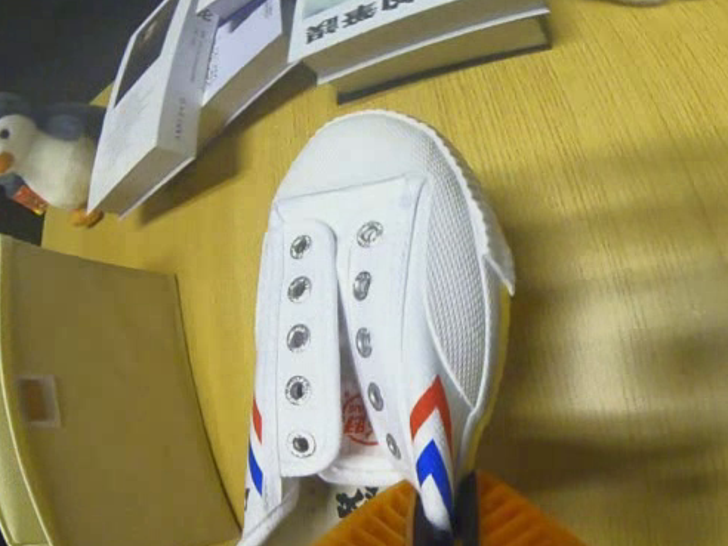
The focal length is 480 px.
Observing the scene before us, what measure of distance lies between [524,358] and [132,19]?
77.2cm

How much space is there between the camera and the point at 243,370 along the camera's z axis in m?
0.361

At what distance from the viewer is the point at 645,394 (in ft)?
0.679

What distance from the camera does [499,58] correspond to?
0.948 ft

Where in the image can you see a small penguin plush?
(25, 150)

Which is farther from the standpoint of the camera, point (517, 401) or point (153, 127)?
point (153, 127)

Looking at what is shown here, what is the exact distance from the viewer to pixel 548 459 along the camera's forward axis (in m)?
0.228

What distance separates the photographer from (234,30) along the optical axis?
367 millimetres

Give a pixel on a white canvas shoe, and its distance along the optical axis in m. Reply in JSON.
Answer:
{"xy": [376, 312], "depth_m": 0.134}

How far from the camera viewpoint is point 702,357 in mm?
194

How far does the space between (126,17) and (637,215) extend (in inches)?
30.27

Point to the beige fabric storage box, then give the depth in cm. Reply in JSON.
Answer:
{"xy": [86, 416], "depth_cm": 28.7}

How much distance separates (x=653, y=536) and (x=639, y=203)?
209 mm

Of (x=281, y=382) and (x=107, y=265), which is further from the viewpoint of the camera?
(x=107, y=265)

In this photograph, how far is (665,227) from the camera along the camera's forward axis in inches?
8.53

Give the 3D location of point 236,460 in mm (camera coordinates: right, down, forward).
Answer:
(-108, 169, 353)

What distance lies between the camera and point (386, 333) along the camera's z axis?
130 mm

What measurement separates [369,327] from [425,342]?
19 mm

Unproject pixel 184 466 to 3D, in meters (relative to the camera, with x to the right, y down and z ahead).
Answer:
(-0.148, 0.170, 0.337)

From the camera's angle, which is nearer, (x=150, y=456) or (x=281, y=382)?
(x=281, y=382)
